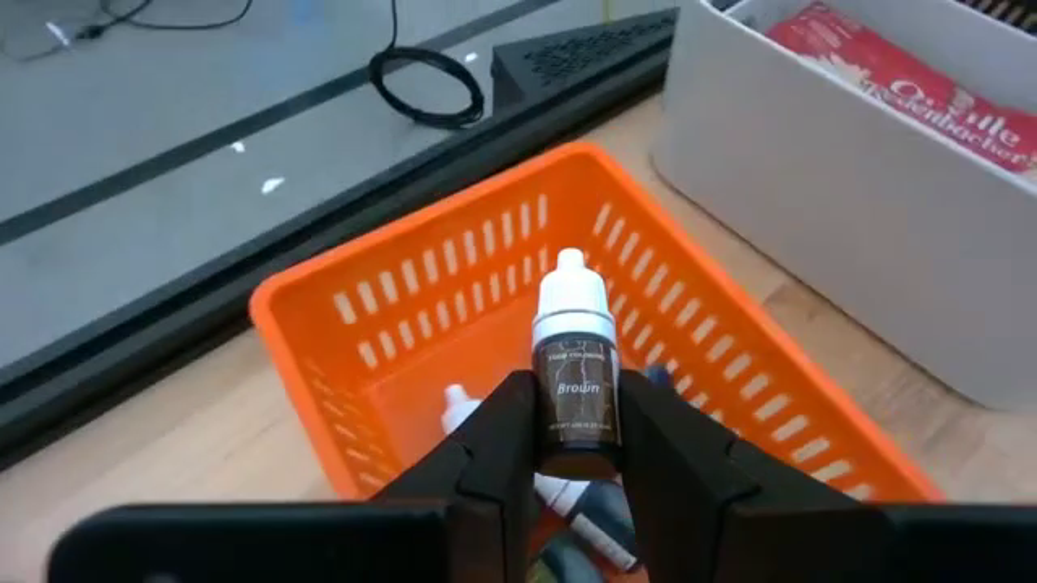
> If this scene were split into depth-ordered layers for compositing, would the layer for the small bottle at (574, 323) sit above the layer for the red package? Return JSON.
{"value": "yes"}
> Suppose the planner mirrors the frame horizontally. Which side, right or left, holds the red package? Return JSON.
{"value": "left"}
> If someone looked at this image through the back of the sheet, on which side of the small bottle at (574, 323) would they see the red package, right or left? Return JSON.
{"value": "left"}
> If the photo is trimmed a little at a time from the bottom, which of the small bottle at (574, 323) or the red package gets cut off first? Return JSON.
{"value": "the small bottle"}
